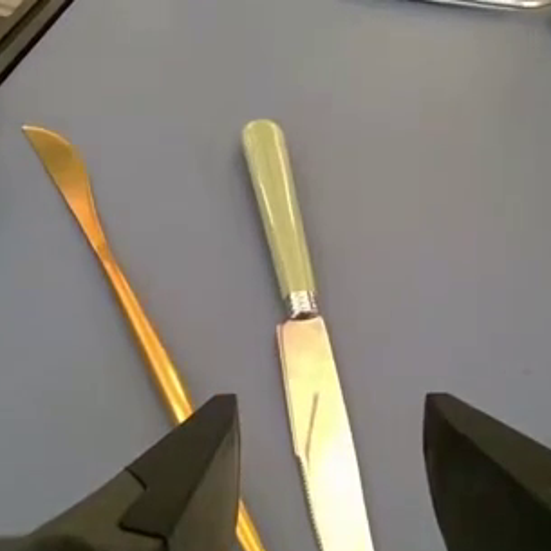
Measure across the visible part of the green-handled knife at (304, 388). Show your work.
True span ≈ 1.9 cm
Opposite edges: (286, 392), (339, 381)
Span in the image = √((339 − 286)² + (392 − 381)²) = 54 px
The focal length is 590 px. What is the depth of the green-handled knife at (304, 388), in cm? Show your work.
Depth = focal length × true span / span in the image = 590 × 1.9 / 54 = 20.8 cm
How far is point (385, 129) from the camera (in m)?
0.30
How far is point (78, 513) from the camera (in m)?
0.06
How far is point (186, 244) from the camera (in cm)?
23.9
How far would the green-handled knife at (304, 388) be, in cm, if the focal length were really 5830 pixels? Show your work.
Depth = focal length × true span / span in the image = 5830 × 1.9 / 54 = 205.1 cm
